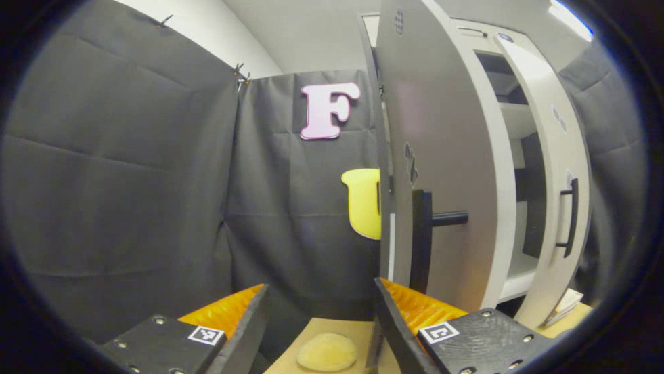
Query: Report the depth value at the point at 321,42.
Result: roughly 224.7 cm
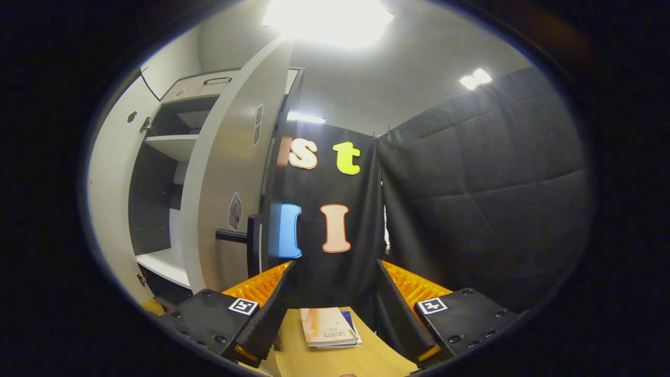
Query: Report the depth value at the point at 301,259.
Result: roughly 82.0 cm
